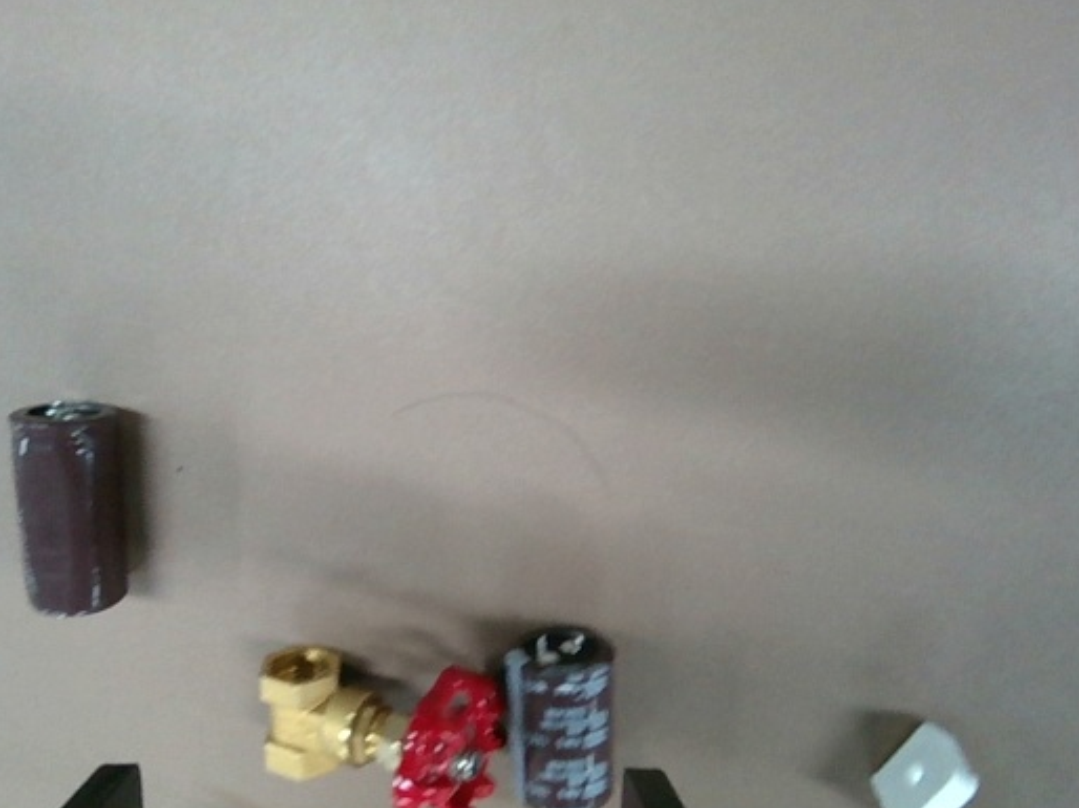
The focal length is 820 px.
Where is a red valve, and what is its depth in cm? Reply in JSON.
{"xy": [452, 735], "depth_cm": 21.6}
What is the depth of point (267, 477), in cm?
25.0
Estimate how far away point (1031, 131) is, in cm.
18.2
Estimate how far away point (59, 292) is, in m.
0.25
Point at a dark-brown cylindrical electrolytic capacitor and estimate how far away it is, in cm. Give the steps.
Pixel: (64, 441)
Opposite edges: (63, 401), (83, 614)
Span in the image = √((83 − 63)² + (614 − 401)²) = 214 px
True span ≈ 6.6 cm
Depth = focal length × true span ÷ span in the image = 820 × 6.6 ÷ 214 = 25.3 cm
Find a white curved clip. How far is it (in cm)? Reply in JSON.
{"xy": [922, 783], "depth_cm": 21.0}
